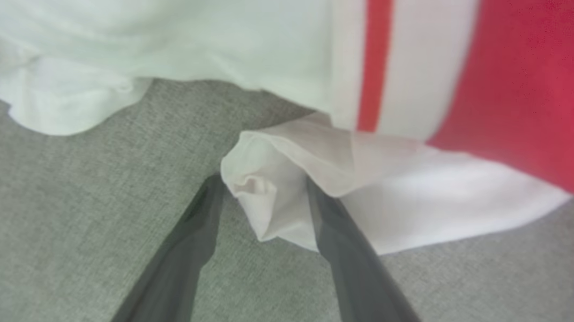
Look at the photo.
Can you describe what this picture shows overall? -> A close-up, somewhat blurry view looks down on a grey textured surface. Two dark gripper fingers reach in from the bottom toward a crumpled, thin white piece of material. Along the top are more pale, soft-looking material and something with red and white bands.
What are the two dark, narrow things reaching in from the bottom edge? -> Gripper fingers
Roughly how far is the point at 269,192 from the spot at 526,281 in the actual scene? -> I'd say 123 millimetres.
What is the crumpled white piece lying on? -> It is lying on a grey textured surface.
